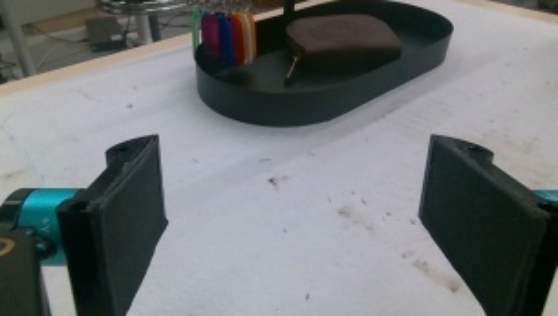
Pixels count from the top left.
Judging from the image, how far is the spot at pixel [64, 240] from the spot at pixel [26, 183], in inches? Digits only.
8.7
How far is the spot at pixel [363, 92] from where the picture was taken, in inches? Digits only.
13.2
Could you tell me how far apart the spot at pixel [205, 289] and the spot at pixel [363, 92] really are, in inches? Digits only.
8.4
Depth-wise, which is further back, the spot at pixel [205, 289] or the spot at pixel [436, 97]?
spot at pixel [436, 97]
hey which is further back, the spot at pixel [189, 296] or the spot at pixel [26, 183]
spot at pixel [26, 183]
checking depth order, the spot at pixel [64, 240] or the spot at pixel [229, 26] nearer the camera?
spot at pixel [64, 240]
What's the length of the vector from the spot at pixel [189, 296] to the spot at pixel [436, 97], in inches? Digits only.
10.9
